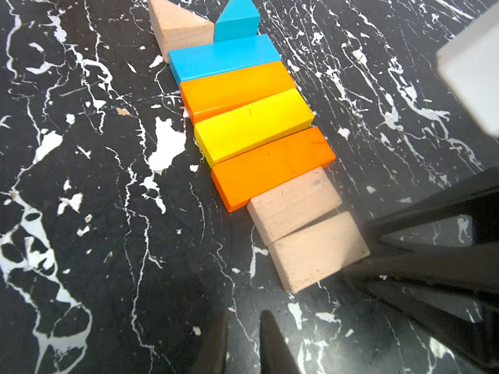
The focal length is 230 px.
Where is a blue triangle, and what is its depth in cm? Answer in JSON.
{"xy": [238, 21], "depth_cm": 18.5}
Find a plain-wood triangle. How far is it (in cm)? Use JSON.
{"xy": [179, 26], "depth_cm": 17.0}
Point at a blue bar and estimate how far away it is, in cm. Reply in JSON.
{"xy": [225, 57], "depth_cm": 18.7}
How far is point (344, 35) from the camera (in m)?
0.251
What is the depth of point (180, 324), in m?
0.130
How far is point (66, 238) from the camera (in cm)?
13.4
